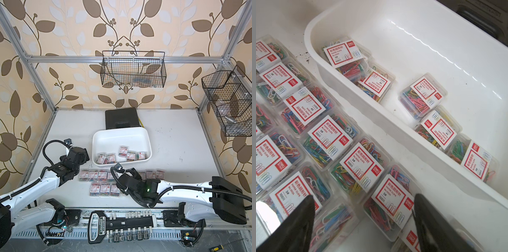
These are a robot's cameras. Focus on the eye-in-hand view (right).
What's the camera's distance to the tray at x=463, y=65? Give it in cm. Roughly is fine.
31 centimetres.
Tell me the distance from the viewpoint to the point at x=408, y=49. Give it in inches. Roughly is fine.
Close to 13 inches.
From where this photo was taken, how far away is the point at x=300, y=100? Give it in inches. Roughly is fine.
The point at x=300, y=100 sits about 7 inches away.
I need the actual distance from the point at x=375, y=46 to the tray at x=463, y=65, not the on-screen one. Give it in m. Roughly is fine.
Best guess: 0.18 metres.
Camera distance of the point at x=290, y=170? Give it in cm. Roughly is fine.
16 centimetres, roughly.
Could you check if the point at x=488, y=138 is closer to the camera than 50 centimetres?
yes
